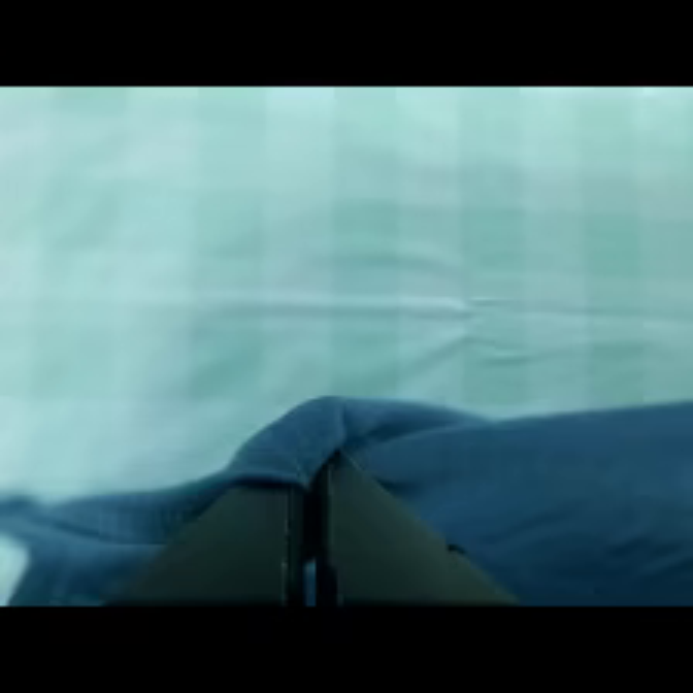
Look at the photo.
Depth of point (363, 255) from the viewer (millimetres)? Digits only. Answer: 415
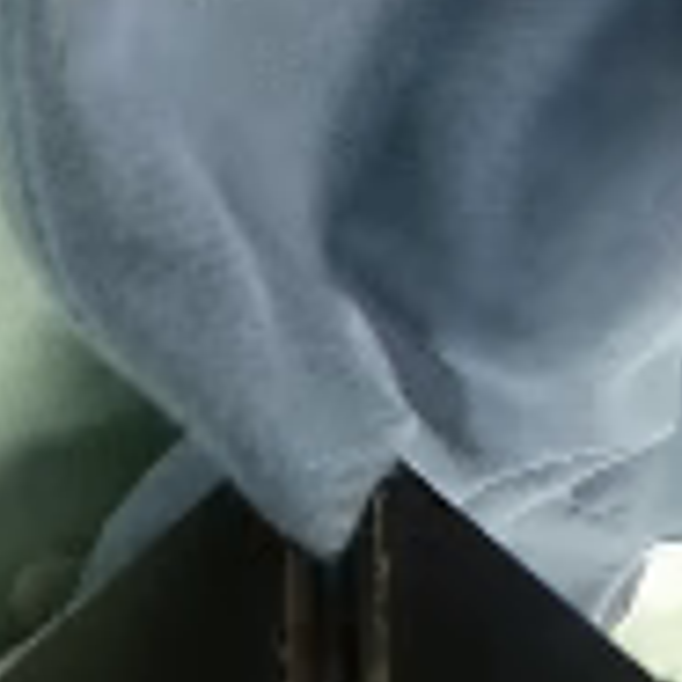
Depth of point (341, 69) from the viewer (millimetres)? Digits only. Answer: 182
